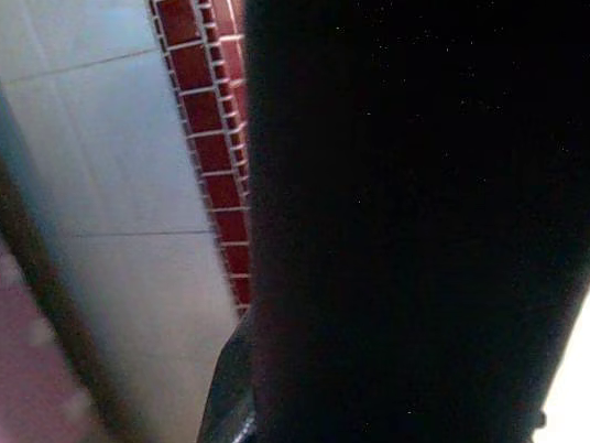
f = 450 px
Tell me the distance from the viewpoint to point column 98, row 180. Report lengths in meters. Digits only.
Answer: 0.599
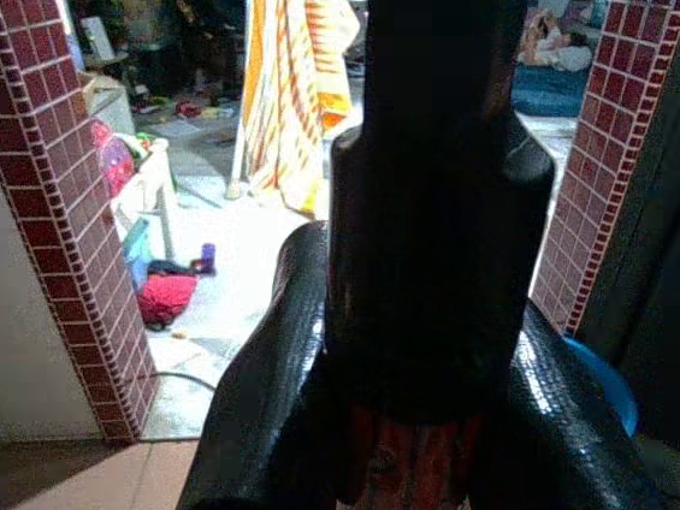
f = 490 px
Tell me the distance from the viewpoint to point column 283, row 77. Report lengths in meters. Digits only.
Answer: 1.647
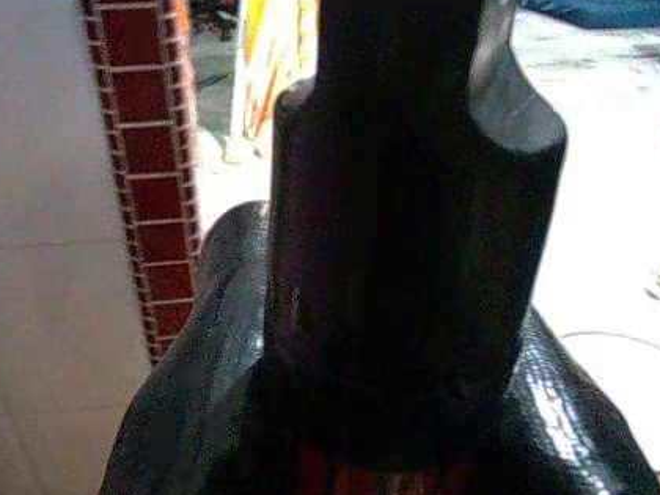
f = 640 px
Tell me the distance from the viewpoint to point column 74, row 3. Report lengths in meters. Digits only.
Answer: 0.460
